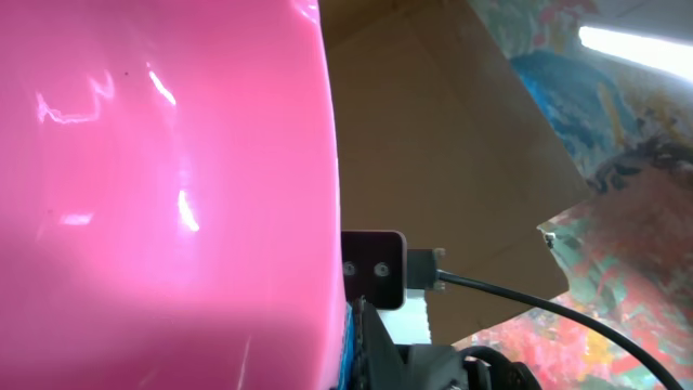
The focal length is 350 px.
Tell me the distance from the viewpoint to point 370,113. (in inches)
35.7 inches.
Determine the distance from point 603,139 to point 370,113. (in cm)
248.6 centimeters.
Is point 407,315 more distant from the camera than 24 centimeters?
No.
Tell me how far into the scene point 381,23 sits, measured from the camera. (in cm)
91.2 centimeters.
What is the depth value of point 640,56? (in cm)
226.4 centimeters.
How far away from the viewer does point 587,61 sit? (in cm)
260.1 centimeters.
